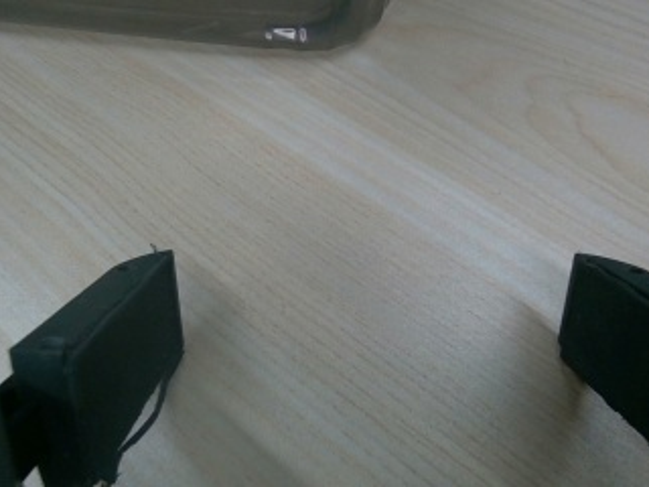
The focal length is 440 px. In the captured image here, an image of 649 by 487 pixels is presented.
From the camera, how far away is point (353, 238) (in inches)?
4.49

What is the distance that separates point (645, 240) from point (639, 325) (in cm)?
5.8

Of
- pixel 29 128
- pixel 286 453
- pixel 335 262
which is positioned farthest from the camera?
pixel 29 128

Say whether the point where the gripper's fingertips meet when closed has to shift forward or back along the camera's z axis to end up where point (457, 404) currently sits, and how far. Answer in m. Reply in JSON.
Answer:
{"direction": "back", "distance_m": 0.018}

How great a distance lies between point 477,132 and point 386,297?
0.06 meters

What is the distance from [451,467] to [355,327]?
0.04 metres

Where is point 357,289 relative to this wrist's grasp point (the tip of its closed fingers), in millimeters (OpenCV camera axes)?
(-2, 5, -5)

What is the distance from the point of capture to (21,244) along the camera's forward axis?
0.12m

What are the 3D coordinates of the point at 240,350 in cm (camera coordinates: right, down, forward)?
(-1.9, 2.4, 10.1)

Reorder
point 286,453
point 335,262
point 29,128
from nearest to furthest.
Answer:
point 286,453
point 335,262
point 29,128

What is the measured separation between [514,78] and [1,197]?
0.16 metres

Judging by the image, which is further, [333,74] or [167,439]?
[333,74]

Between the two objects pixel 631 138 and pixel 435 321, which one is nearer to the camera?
pixel 435 321

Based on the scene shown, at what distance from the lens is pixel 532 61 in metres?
0.14

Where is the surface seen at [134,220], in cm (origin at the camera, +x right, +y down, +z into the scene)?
(-5.0, -0.6, 11.8)

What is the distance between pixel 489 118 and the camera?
0.13 m

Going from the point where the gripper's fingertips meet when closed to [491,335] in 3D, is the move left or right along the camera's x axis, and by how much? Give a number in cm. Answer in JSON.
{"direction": "right", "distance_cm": 2.9}

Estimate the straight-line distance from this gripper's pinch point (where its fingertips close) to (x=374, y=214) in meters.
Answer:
0.01

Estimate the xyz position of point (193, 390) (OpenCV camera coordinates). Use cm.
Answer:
(-2.9, 3.2, 9.7)

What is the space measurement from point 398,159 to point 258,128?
4.2 centimetres

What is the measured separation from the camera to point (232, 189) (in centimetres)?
12.2

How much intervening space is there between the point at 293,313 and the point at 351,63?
0.09 metres

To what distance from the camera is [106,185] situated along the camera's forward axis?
0.404ft

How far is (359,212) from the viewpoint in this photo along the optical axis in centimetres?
11.8

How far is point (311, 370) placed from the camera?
99 millimetres

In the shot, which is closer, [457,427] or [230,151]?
[457,427]

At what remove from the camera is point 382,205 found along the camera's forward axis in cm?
11.8
